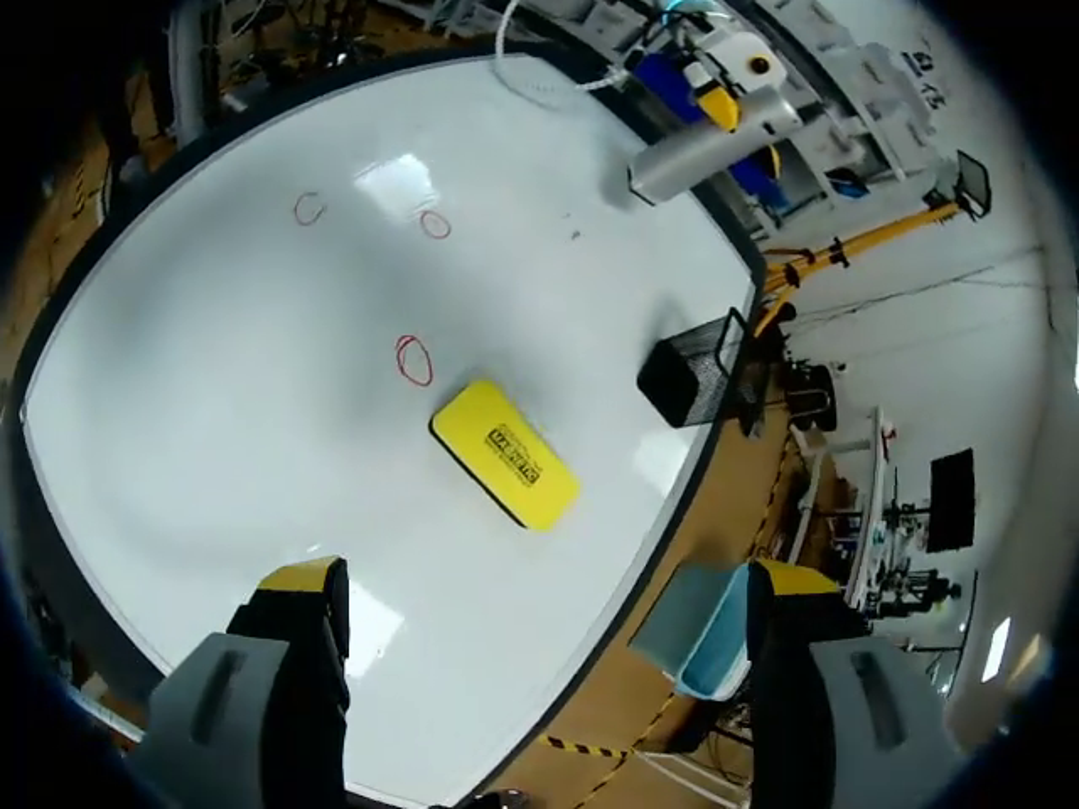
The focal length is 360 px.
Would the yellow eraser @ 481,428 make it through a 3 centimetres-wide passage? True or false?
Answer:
false
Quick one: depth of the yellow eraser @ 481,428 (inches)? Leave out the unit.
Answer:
8.9
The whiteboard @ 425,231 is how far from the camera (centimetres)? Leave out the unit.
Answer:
25.3
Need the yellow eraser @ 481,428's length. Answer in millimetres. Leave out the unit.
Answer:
108
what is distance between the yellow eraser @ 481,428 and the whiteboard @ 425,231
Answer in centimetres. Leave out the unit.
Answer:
17.2
